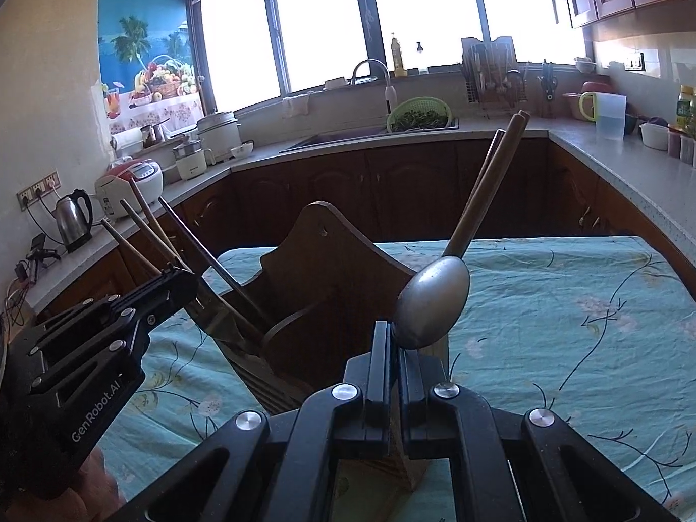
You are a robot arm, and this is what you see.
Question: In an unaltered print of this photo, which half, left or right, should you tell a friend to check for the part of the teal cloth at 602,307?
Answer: right

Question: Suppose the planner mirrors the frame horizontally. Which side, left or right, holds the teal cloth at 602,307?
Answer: left

